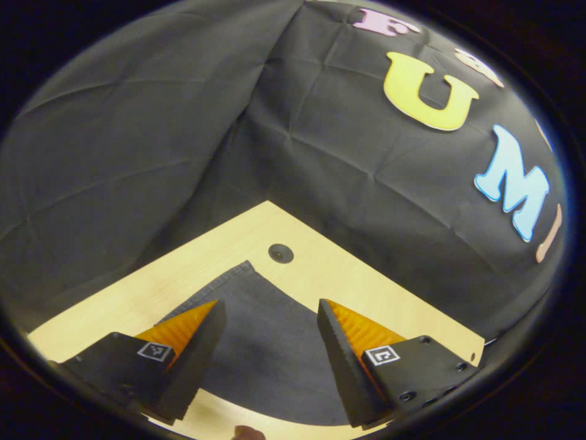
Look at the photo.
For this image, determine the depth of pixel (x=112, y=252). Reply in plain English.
It's roughly 611 mm from the lens.
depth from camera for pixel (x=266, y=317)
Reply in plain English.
Maybe 299 mm.
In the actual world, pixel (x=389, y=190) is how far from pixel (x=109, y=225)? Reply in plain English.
~1126 mm
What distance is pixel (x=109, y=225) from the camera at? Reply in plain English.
Close to 560 mm.
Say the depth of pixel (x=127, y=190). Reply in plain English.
Roughly 600 mm from the viewpoint.
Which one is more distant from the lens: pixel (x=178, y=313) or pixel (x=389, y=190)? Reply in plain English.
Pixel (x=389, y=190) lies farther out.
